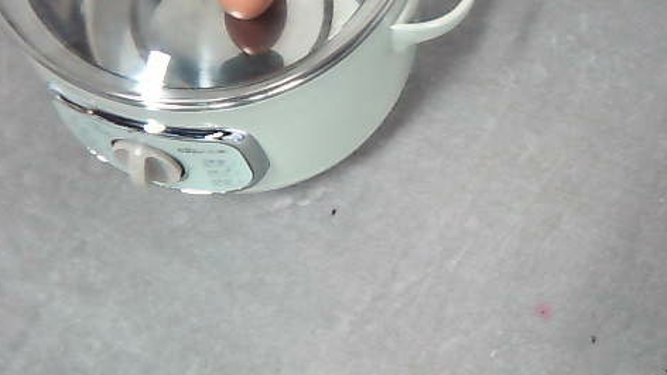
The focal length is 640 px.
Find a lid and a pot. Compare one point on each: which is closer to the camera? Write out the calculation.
Lid: pixel (126, 20), depth ≈ 42.4 cm
Pot: pixel (198, 99), depth ≈ 31.3 cm
Depths: 31.3 < 42.4
Answer: pot
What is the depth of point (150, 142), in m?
0.338
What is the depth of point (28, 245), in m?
0.432
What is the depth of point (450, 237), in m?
0.436
